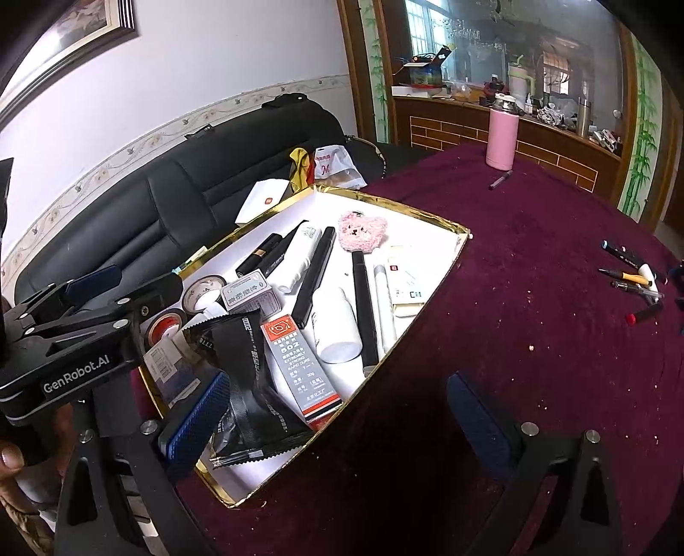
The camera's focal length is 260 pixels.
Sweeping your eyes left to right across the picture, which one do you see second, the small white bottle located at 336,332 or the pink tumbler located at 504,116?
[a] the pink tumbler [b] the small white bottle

a

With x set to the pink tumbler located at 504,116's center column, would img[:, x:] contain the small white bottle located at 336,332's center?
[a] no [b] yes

a

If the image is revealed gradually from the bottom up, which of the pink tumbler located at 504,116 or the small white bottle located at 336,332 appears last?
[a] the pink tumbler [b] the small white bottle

a

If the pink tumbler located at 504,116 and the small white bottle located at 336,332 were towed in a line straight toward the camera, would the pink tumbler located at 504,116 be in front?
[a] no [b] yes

a

